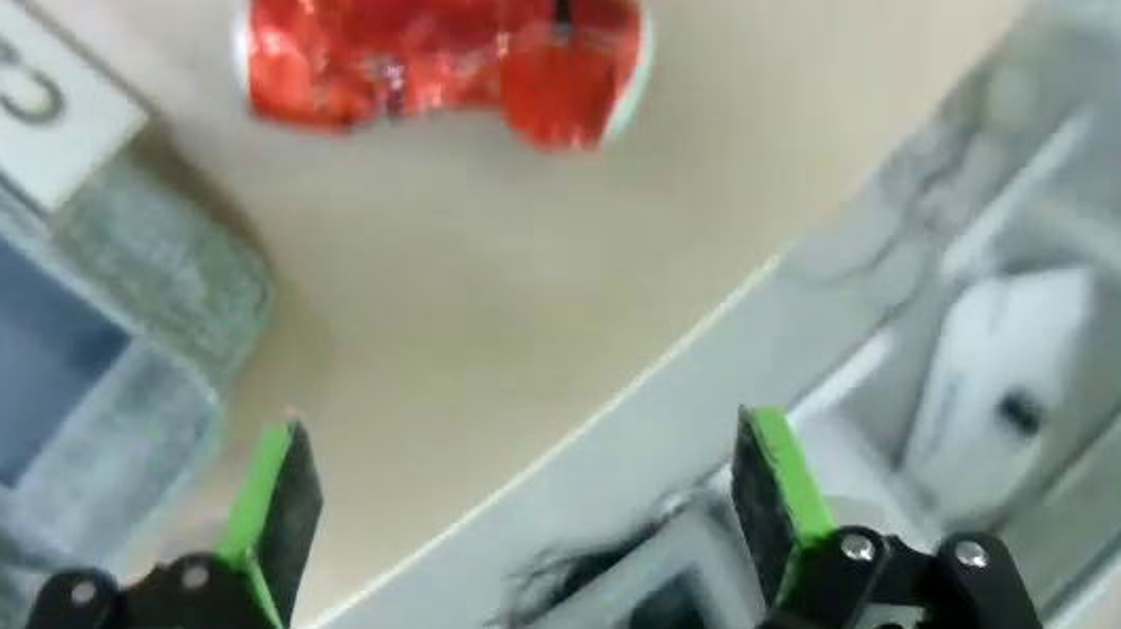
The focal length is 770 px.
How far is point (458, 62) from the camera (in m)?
0.228
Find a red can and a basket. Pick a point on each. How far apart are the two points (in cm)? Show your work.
Red can: at (435, 49), depth ≈ 22.7 cm
Basket: at (140, 310), depth ≈ 20.7 cm
Gap across the image ≈ 11.5 cm
Depth gap = 22.7 - 20.7 = 2.0 cm
Distance = √(gap across the image² + depth gap²) = √(11.5² + 2.0²) = 11.7 cm
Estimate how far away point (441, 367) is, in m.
0.310
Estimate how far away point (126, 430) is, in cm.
28.9
